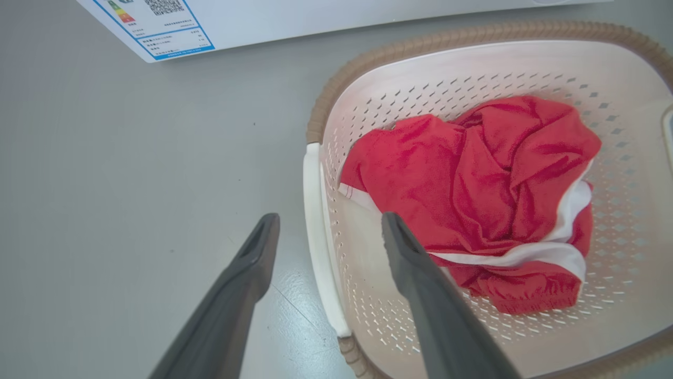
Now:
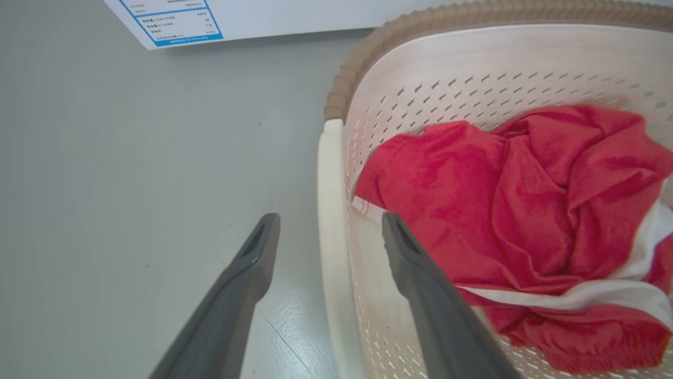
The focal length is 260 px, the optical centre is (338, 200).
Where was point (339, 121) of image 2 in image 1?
[317, 144]
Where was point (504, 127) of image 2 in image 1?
[465, 116]
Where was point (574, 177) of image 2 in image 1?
[516, 160]
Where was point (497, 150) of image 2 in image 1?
[456, 139]
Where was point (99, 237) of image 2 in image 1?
[129, 231]
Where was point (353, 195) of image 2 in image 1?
[339, 182]
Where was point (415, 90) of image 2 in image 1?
[381, 98]
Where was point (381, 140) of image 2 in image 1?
[360, 135]
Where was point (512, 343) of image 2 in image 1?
[471, 294]
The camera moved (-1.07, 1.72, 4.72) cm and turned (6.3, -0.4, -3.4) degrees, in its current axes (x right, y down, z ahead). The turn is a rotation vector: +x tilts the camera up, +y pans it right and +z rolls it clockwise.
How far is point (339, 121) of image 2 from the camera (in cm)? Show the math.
Same point in image 1: (317, 144)
Lens distortion: small
Without the rotation = (317, 144) rotated by (-6.3, 0.4, 3.4) degrees = (322, 172)
Disparity in y = 172 - 121 = 51 px
Pixels from centre = 172 - 200 = -28 px
Depth = (focal length * move down - pixels from centre * move ahead) / disparity = (260 * 1.72 - (-28) * 4.72) / 51 = (447.2 - (-132.16)) / 51 = 579.36 / 51 = 11.4 cm
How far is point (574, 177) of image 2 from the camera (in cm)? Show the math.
Same point in image 1: (516, 160)
Lens distortion: too large to triangulate
Depth by eye: about 18.8 cm
